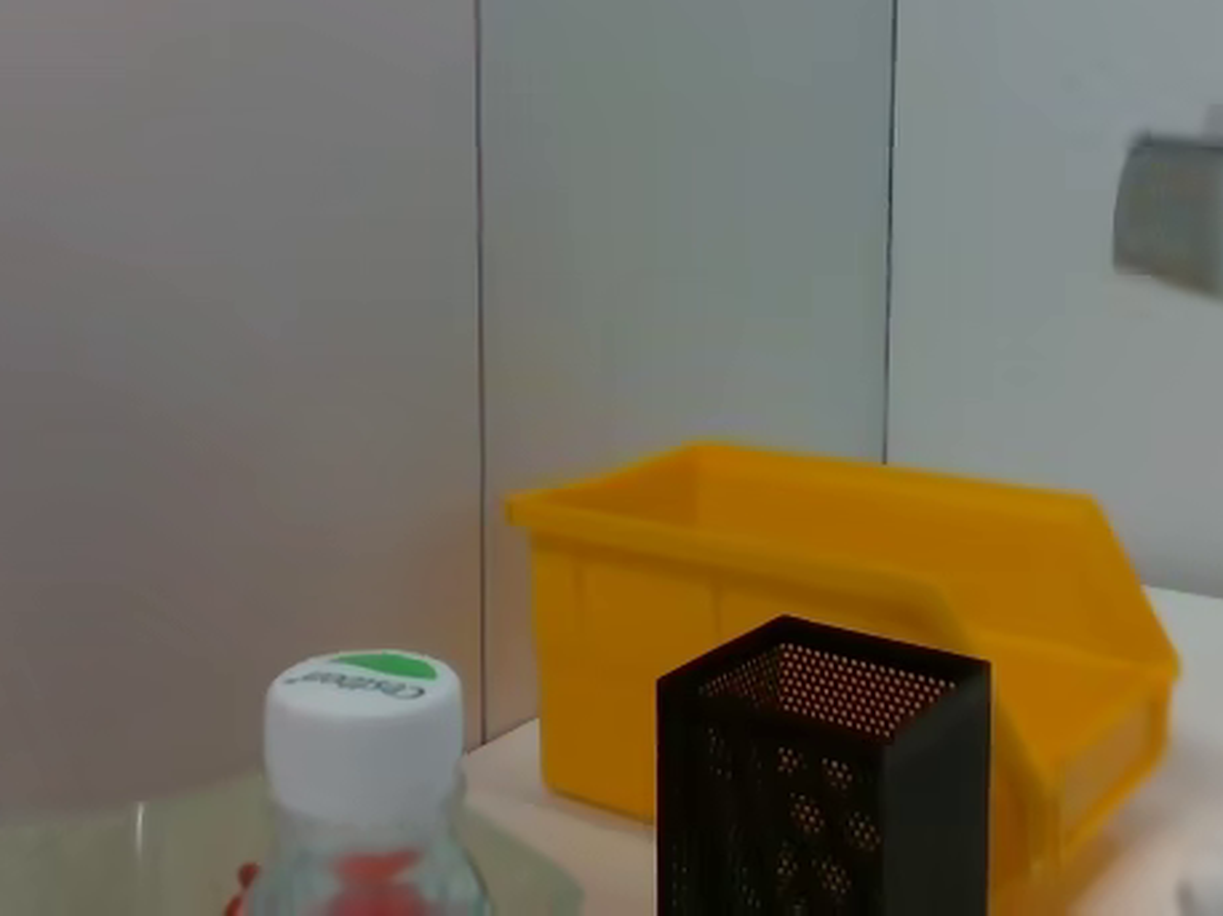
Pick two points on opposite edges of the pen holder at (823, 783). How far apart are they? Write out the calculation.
Physical size ≈ 9.7 cm
Edges: (658, 766), (992, 766)
Size in the image = 992 - 658 = 334 px
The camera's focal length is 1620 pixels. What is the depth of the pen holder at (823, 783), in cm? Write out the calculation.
Distance = focal length · physical size / size in the image = 1620 · 9.7 / 334 = 47.0 cm
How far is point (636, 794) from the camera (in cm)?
60.9
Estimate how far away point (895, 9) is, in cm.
99.6
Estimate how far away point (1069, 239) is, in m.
0.96
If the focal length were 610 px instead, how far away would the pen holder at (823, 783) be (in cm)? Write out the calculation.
Distance = focal length · physical size / size in the image = 610 · 9.7 / 334 = 17.7 cm
